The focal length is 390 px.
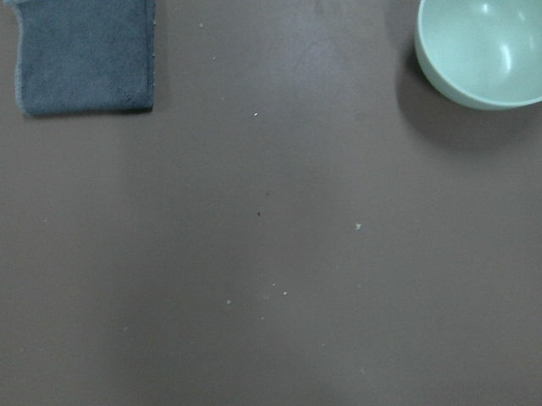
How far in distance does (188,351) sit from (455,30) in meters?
0.377

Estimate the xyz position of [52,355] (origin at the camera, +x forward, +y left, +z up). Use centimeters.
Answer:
(34.7, 19.5, -13.7)

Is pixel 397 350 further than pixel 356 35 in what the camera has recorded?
No

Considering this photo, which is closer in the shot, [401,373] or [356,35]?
[401,373]

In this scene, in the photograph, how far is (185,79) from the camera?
36.6cm

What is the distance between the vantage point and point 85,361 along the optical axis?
34.6cm

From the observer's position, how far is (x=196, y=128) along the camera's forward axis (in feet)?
1.186

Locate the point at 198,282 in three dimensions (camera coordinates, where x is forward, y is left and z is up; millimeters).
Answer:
(350, 66, -73)

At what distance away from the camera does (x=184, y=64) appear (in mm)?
367

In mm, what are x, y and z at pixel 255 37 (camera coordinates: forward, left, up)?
(368, 16, 155)

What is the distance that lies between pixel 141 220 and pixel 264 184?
0.117 metres

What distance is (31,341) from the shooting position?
349 millimetres

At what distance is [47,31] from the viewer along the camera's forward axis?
37.0 centimetres

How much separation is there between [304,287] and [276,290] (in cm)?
2.5

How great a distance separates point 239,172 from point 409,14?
21.8cm

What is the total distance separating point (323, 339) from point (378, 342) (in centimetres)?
4.8

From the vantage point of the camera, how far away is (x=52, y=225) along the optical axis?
35.7cm

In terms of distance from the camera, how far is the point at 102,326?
34.9 cm

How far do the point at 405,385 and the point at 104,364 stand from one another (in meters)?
0.263

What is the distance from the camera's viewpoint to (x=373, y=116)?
0.358 meters
